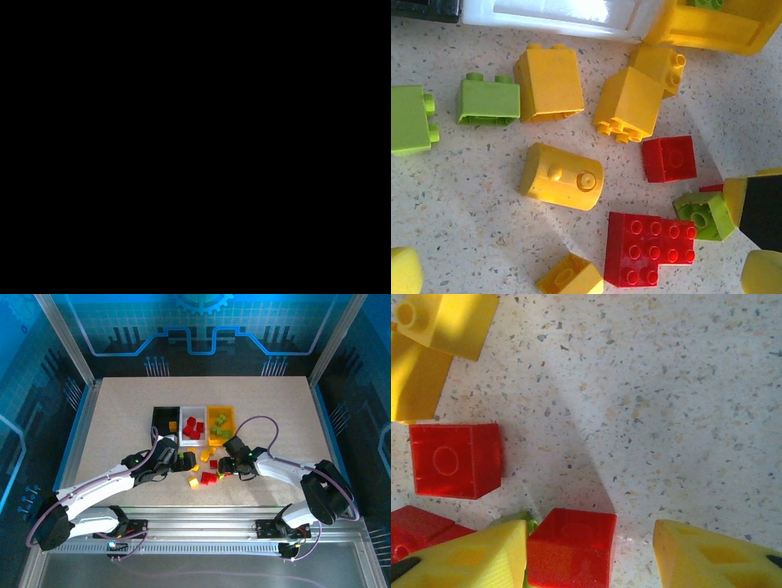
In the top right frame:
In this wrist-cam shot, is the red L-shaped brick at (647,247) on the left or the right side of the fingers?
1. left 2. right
2. right
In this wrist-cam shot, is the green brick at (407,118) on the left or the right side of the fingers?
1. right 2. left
2. left
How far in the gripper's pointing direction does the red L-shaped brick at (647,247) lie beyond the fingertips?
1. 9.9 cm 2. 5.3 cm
1. 9.9 cm
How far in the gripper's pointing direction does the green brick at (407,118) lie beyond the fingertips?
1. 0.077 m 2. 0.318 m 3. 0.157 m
1. 0.077 m
